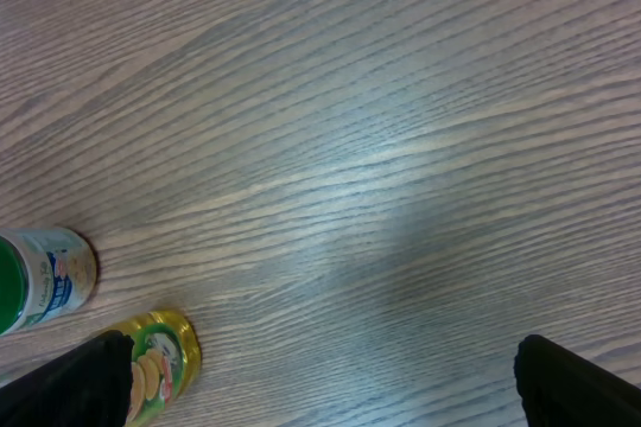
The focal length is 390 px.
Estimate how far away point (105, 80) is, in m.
0.287
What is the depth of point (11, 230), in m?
0.243
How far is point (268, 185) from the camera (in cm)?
27.1
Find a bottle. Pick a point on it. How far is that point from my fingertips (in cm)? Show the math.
Where the fingertips would meet: at (331, 353), depth ≈ 9.5 cm
Bottle: at (25, 268), depth ≈ 22.9 cm
Ahead = object depth - fingertip depth = 22.9 - 9.5 = 13.4 cm
Right of the fingertips ≈ -18.4 cm
Down from the fingertips ≈ -0.1 cm
Straight-line distance = √(ahead² + right² + down²) = √(13.4² + (-18.4)² + (-0.1)²) = 22.8 cm
